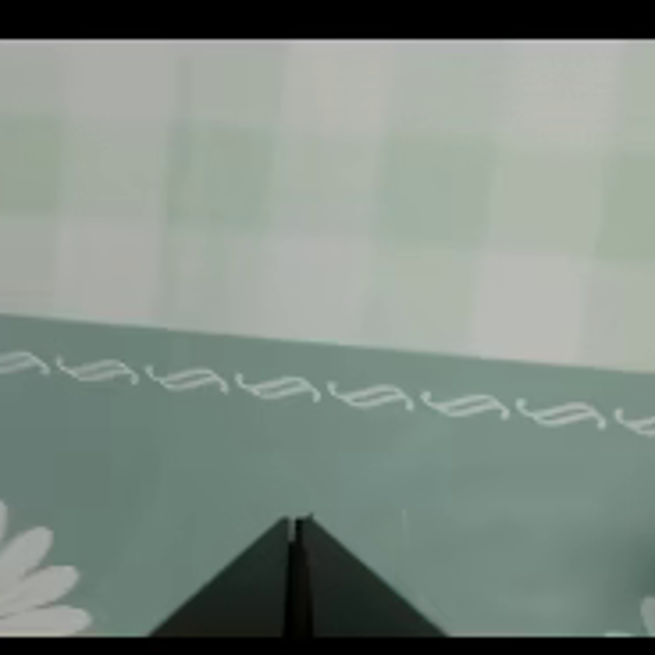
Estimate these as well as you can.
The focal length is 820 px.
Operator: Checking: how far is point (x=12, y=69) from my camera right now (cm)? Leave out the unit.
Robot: 33.1
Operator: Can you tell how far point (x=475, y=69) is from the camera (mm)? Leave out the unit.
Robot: 321
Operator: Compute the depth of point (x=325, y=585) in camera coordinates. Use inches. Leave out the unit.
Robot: 5.9
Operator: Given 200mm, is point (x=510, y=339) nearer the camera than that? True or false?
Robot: False.
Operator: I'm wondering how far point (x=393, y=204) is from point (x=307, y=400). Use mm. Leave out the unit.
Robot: 85
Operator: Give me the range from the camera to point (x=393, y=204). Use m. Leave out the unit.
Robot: 0.329
